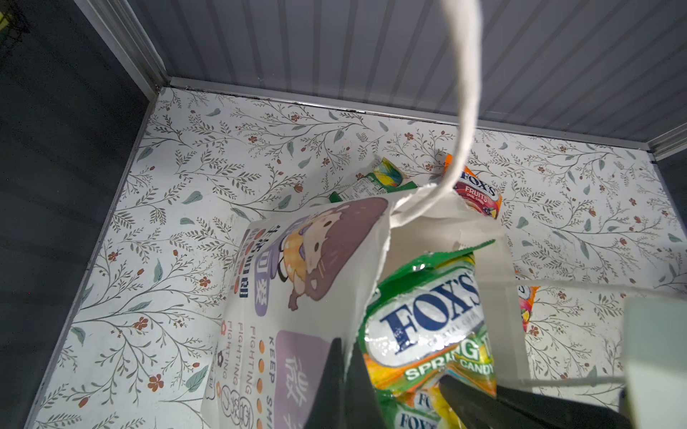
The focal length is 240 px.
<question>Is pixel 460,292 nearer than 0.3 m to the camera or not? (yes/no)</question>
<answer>Yes.</answer>
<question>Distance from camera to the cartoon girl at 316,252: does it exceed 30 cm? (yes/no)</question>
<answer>No.</answer>
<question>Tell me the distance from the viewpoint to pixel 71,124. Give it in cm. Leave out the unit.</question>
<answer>34.5</answer>
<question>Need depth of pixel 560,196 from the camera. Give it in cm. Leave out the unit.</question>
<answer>50.6</answer>
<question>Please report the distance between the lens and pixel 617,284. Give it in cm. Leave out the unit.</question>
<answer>45.5</answer>
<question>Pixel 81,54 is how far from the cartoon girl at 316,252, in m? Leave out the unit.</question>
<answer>0.496</answer>
